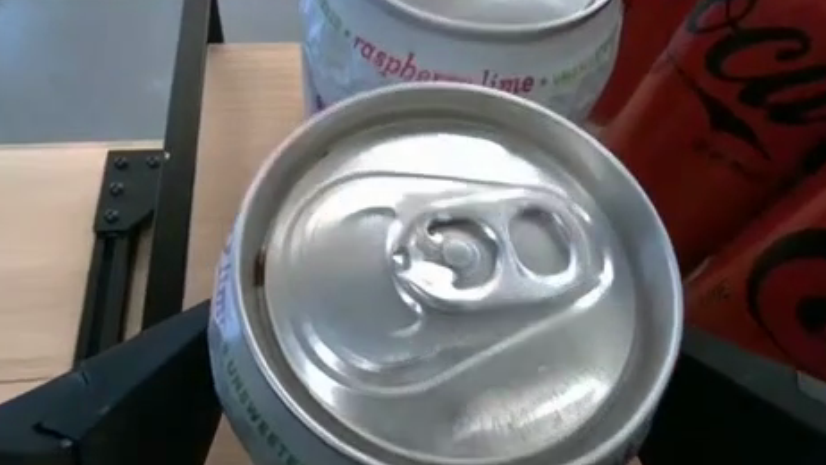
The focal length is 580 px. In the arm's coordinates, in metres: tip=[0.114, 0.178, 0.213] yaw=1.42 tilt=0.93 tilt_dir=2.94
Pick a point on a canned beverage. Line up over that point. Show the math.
Canned beverage: pixel (444, 335)
Spot straight below the gripper: (423, 326)
Gap right in the image: about -0.003 m
Gap up in the image: about -0.016 m
Image right, in the arm's axes = (cos(yaw), sin(yaw)) = (cos(1.42), sin(1.42)) = (0.150, 0.989)
Image up, in the arm's axes = (-sin(yaw), cos(yaw)) = (-0.989, 0.150)
Move = gap right * image right + gap up * image up = -0.003 * (0.150, 0.989) + (-0.016) * (-0.989, 0.150) = (0.015, -0.005) m
Goal = tip + move = (0.114, 0.178) + (0.015, -0.005) = (0.129, 0.173) m
Length of the move = sqrt(0.015^2 + (-0.005)^2) = 0.016 m
Lined up already (within 0.02 m)? 0.016 < 0.02, so yes
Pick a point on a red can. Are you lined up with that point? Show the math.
Red can: pixel (801, 52)
Spot straight below the gripper: (423, 326)
Gap right in the image: about 0.083 m
Gap up in the image: about 0.055 m
Image right, in the arm's axes = (cos(yaw), sin(yaw)) = (cos(1.42), sin(1.42)) = (0.150, 0.989)
Image up, in the arm's axes = (-sin(yaw), cos(yaw)) = (-0.989, 0.150)
Move = gap right * image right + gap up * image up = 0.083 * (0.150, 0.989) + 0.055 * (-0.989, 0.150) = (-0.042, 0.090) m
Goal = tip + move = (0.114, 0.178) + (-0.042, 0.090) = (0.072, 0.268) m
Length of the move = sqrt((-0.042)^2 + 0.090^2) = 0.099 m
Lined up (within 0.02 m)? 0.099 >= 0.02, so no
